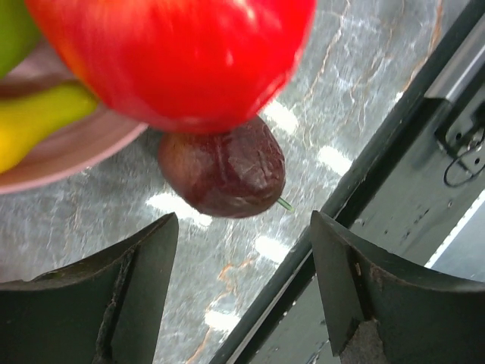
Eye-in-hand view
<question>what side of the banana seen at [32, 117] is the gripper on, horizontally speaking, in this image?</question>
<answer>right</answer>
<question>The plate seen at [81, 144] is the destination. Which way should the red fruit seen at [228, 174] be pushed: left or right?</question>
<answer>left</answer>
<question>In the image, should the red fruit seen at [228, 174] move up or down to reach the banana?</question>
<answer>up</answer>
